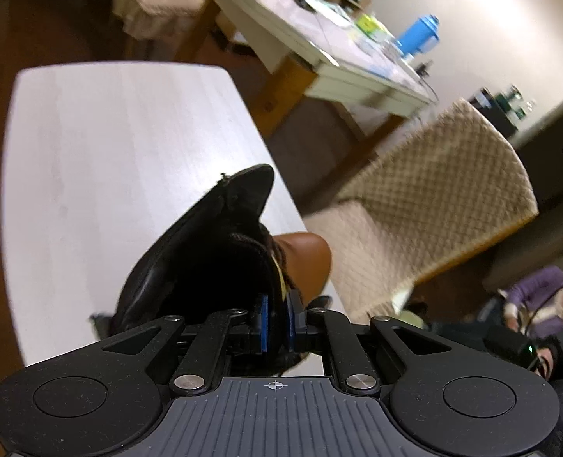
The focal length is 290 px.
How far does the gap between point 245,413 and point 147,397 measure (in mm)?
22

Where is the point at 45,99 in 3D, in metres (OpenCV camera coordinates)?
(-0.334, -0.185, 0.282)

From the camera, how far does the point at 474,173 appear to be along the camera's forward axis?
72.7 cm

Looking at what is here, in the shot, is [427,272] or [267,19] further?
[427,272]

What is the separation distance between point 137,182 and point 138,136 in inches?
3.06

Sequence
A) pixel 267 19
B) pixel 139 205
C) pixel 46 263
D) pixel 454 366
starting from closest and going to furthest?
1. pixel 454 366
2. pixel 46 263
3. pixel 139 205
4. pixel 267 19

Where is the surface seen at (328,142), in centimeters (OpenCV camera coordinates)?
(30.0, -55.0, 180.5)

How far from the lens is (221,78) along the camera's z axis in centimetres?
49.9

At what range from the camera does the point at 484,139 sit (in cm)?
67.7

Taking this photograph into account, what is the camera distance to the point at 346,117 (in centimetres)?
204.3

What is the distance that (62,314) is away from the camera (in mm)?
208

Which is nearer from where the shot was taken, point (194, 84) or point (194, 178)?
point (194, 178)

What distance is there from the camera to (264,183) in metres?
0.165

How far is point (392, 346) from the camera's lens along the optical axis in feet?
0.240

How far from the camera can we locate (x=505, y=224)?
692 millimetres

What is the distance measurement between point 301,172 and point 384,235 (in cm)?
72.2

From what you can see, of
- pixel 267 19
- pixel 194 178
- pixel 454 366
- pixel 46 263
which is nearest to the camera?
pixel 454 366

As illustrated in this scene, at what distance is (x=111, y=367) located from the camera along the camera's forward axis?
60 millimetres

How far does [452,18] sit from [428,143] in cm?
134.3

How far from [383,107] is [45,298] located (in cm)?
124.6

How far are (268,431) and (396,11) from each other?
2.302 metres

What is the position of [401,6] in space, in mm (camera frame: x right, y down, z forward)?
(848, -1550, 1475)

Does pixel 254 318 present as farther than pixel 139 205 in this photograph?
No
